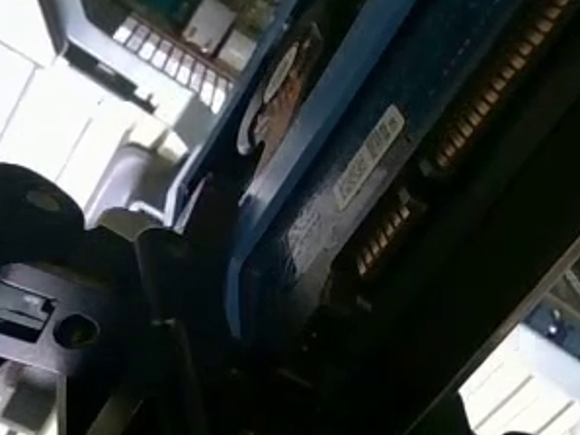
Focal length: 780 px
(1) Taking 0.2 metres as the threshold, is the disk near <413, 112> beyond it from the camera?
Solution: No
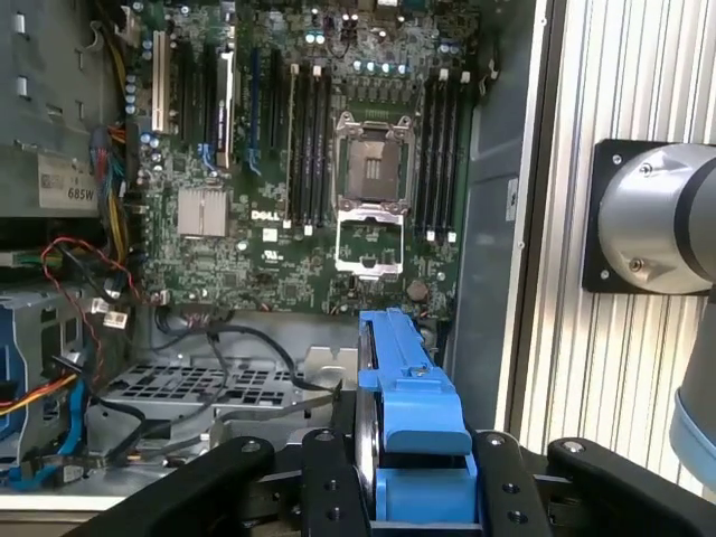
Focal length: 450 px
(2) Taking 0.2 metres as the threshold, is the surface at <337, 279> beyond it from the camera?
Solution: Yes
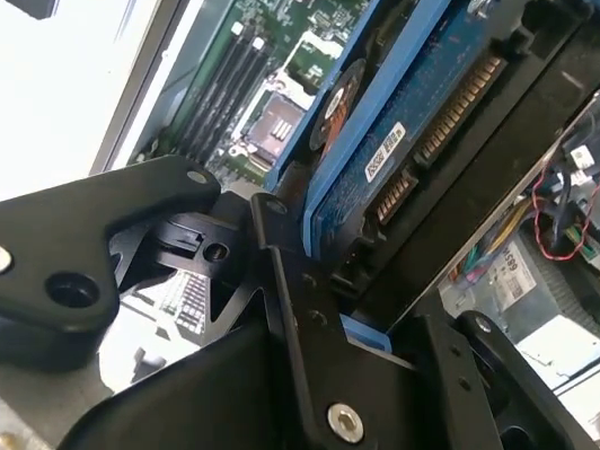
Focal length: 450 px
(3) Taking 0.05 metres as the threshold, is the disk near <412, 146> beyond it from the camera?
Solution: Yes
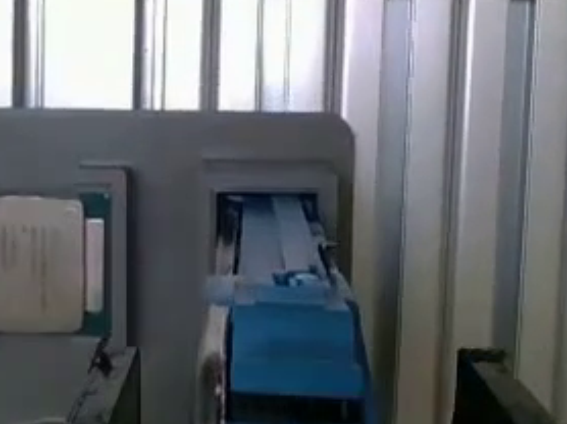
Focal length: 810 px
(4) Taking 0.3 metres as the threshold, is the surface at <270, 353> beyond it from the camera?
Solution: No
